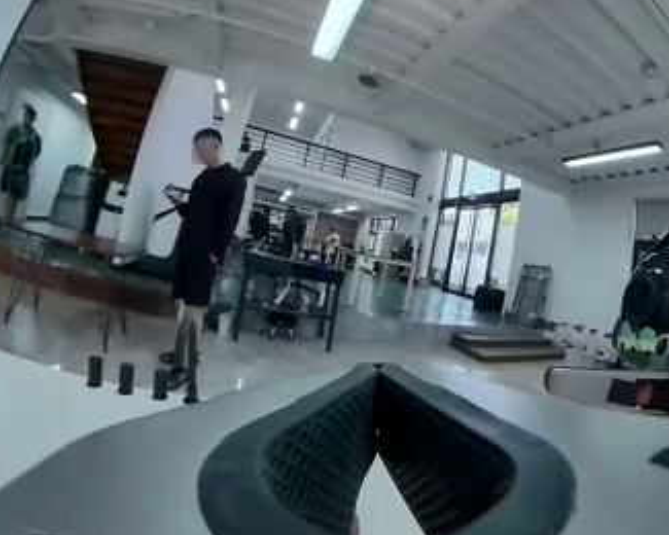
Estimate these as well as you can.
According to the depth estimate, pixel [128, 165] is 421 centimeters from the camera.
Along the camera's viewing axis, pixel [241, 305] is 311 centimeters out.
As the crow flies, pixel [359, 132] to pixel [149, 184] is 355 centimeters.
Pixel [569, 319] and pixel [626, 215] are 197 centimeters apart.
